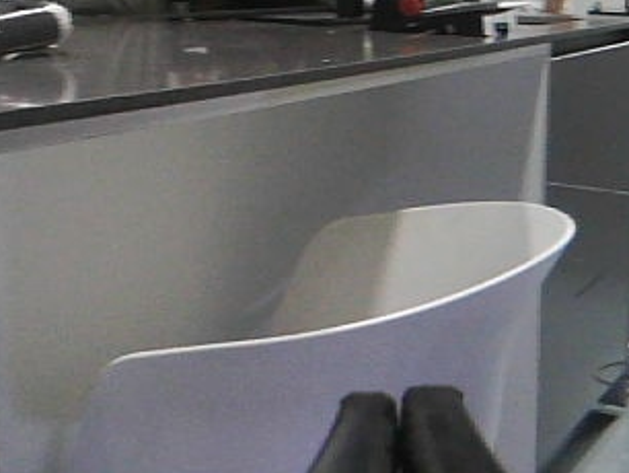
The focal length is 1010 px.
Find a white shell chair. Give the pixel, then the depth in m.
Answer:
(360, 348), 0.858 m

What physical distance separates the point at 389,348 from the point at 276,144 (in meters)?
0.396

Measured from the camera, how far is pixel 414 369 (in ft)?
2.923

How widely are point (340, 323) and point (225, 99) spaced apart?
0.543m

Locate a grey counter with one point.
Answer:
(216, 60)

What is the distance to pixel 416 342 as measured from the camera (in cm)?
87.2

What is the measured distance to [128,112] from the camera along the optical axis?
845 millimetres

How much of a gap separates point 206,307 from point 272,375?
0.992 feet

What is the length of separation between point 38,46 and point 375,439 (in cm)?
114.8

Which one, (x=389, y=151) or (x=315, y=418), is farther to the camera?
(x=389, y=151)

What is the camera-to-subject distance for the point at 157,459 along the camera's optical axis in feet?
3.242

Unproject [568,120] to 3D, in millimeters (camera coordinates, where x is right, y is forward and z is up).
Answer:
(478, 1880, 219)

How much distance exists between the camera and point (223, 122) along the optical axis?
3.472ft

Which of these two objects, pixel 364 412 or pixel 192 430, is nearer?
pixel 364 412

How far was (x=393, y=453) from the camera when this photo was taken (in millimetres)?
100

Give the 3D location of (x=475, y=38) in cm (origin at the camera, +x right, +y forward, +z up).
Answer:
(26.0, 161.9, 32.1)

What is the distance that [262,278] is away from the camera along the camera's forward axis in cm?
126.5

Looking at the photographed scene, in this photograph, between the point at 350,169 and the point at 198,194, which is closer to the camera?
the point at 198,194

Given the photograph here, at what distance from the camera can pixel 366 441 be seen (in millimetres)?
102
